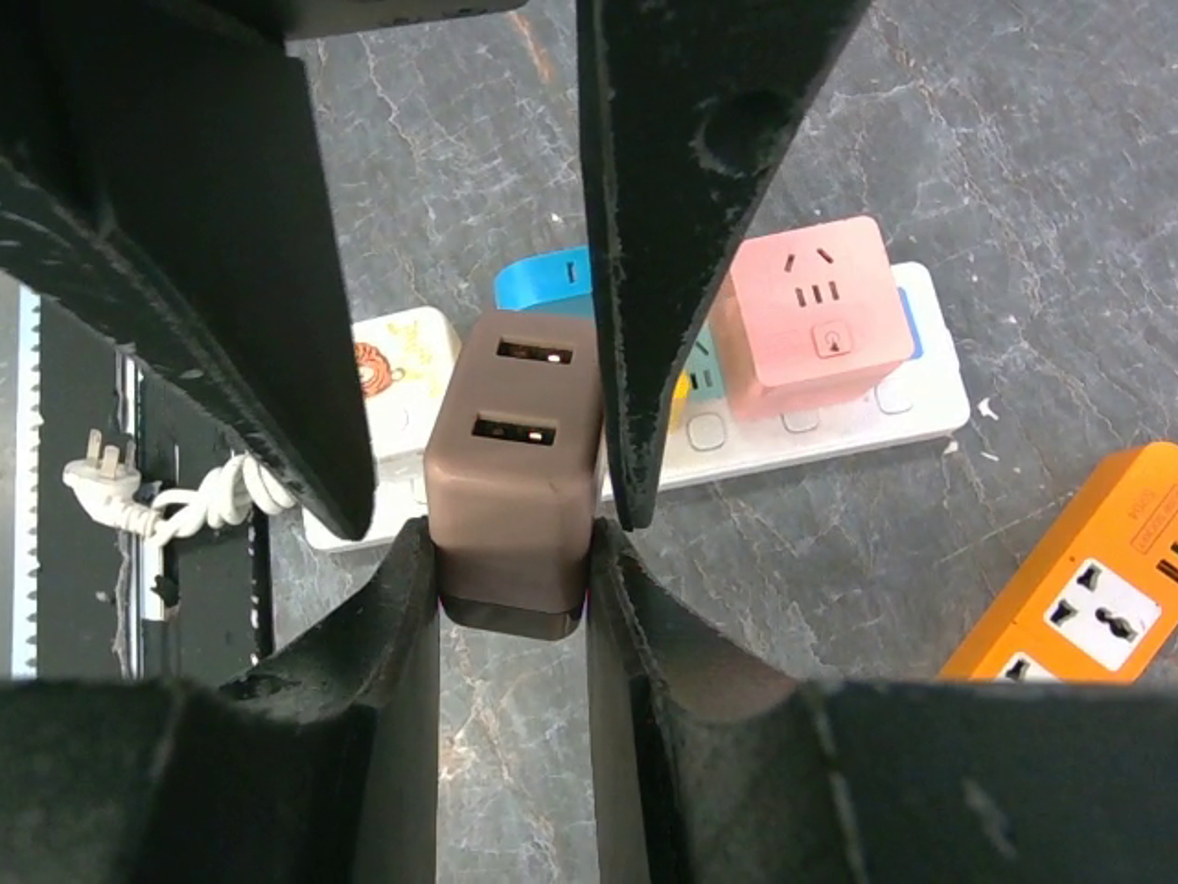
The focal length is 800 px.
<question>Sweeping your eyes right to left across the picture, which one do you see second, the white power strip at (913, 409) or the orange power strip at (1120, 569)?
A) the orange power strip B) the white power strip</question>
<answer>B</answer>
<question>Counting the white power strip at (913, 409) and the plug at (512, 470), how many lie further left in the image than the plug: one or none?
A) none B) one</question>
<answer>A</answer>
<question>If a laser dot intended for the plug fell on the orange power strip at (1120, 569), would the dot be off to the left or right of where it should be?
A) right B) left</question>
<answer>A</answer>
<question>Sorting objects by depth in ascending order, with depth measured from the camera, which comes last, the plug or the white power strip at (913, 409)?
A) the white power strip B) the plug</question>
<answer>A</answer>
